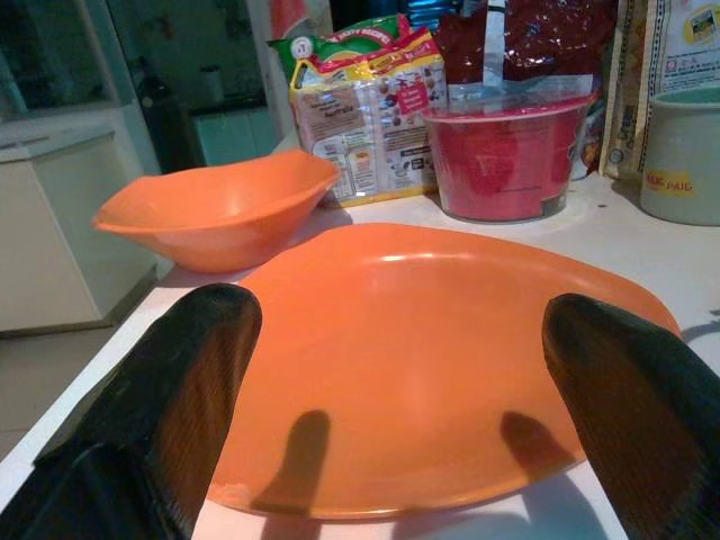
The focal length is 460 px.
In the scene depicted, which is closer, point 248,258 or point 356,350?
point 356,350

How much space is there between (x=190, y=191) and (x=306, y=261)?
0.568ft

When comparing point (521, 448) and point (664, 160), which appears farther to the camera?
point (664, 160)

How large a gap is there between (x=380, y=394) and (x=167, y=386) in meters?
0.149

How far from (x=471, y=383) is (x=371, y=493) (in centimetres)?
7.4

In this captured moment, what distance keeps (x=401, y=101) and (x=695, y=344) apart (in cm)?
31.0

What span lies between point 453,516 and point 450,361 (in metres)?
0.081

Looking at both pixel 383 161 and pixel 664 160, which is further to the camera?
pixel 383 161

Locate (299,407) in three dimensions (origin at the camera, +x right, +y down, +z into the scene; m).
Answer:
(-0.028, 0.059, 0.198)

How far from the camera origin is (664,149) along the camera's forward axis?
0.319 meters

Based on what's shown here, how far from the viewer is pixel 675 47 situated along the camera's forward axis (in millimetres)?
339

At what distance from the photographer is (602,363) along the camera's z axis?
80mm

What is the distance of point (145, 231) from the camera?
0.920 feet

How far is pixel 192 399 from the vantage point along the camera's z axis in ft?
0.228

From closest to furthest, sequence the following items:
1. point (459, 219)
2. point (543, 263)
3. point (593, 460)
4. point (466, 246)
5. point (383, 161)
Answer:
point (593, 460)
point (543, 263)
point (466, 246)
point (459, 219)
point (383, 161)

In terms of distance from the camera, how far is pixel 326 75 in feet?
1.419

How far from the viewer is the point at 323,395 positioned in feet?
0.675

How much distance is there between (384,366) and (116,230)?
7.39 inches

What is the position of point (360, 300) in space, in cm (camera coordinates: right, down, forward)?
(-0.3, 1.8, 27.8)

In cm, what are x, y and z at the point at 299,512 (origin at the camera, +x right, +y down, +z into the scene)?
(-2.0, 7.4, 14.1)

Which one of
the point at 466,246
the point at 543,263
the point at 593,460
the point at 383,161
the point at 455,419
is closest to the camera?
the point at 593,460

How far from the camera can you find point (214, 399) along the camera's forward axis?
80 mm

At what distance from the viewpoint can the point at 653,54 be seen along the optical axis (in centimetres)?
35.1
